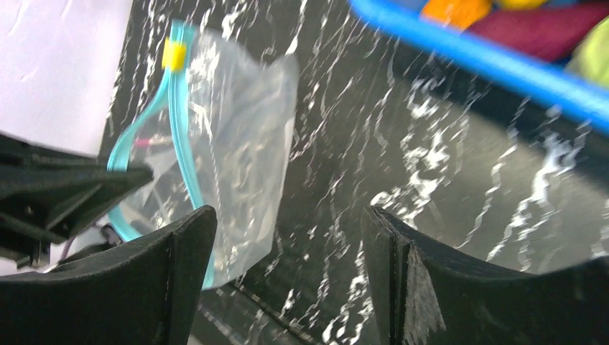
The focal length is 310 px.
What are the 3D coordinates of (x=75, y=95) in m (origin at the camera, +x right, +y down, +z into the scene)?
(-0.442, -0.154, 0.594)

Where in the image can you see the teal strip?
(179,144)

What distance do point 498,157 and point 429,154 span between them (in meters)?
0.065

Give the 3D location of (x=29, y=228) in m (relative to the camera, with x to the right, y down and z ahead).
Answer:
(-0.189, 0.036, 0.212)

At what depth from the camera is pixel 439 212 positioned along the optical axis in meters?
0.329

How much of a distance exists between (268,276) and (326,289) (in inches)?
3.47

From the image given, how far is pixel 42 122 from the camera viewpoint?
56.8 centimetres

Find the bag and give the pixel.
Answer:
(237,122)

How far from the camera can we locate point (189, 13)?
506 millimetres

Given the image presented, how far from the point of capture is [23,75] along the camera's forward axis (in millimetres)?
521

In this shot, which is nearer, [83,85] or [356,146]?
[356,146]

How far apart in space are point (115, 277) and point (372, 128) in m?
0.327

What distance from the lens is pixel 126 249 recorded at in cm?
9.1

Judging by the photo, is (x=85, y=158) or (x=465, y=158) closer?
(x=85, y=158)

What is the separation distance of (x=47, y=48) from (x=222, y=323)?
0.550 meters

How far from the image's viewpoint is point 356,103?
0.372 m

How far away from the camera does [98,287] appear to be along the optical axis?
0.204ft

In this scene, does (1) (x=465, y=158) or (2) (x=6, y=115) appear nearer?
(1) (x=465, y=158)

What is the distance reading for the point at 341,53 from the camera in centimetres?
38.1
